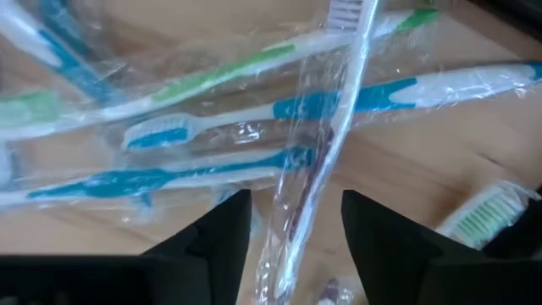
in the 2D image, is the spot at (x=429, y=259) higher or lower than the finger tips lower
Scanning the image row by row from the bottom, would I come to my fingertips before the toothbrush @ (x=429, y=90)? yes
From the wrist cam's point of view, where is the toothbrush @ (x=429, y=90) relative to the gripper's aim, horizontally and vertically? right by 5.6 cm, up by 4.1 cm
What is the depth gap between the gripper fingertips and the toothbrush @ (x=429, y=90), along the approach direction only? 2.0 cm
